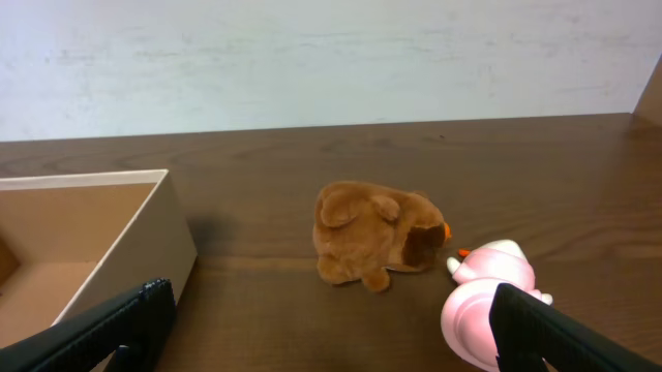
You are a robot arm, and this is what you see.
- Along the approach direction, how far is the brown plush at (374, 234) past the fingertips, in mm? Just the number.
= 161
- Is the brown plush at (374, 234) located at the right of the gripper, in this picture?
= Yes
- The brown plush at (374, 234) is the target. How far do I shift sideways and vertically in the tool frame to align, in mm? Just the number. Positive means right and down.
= 37, 79
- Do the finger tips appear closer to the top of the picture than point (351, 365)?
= Yes
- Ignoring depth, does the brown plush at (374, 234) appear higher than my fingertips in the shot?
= Yes
